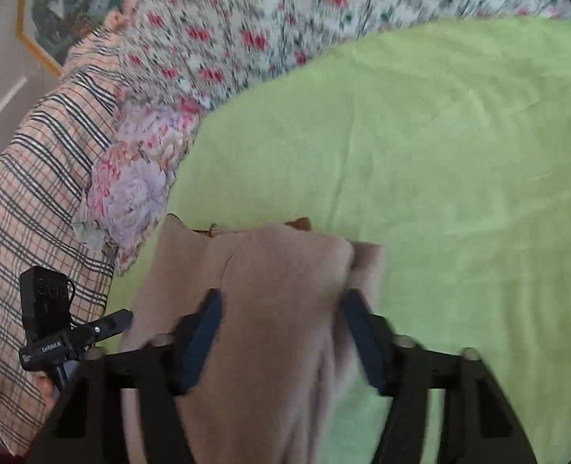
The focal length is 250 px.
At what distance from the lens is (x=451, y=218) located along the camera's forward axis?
0.153 meters

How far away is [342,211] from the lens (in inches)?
8.44

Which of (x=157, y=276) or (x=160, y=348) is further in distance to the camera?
(x=157, y=276)

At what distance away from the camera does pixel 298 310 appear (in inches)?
5.28

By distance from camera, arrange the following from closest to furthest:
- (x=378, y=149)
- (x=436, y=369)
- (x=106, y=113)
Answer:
(x=436, y=369) < (x=378, y=149) < (x=106, y=113)

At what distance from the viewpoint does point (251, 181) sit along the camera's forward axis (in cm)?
31.7

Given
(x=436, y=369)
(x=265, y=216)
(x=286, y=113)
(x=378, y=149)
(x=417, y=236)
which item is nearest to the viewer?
(x=436, y=369)

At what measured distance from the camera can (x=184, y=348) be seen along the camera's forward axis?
7.3 cm

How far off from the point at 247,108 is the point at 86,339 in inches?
16.31

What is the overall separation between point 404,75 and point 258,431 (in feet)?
1.120

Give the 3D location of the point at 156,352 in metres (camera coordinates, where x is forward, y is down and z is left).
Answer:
(0.068, 0.041, 0.044)

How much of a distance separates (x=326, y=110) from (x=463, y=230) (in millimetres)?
210

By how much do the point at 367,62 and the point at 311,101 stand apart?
0.309ft

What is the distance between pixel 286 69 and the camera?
359mm

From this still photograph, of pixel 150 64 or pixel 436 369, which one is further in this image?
pixel 150 64

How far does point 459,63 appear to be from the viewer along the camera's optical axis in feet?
0.541

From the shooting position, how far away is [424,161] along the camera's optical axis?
18.1 centimetres

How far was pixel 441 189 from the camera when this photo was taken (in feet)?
0.544

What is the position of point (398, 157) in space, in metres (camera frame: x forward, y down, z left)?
(0.198, -0.067, -0.103)

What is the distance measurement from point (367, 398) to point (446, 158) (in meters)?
0.194

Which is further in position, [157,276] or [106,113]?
[106,113]

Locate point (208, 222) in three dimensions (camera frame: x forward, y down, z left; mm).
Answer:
(344, -14, 112)

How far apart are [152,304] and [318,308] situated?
0.538 ft
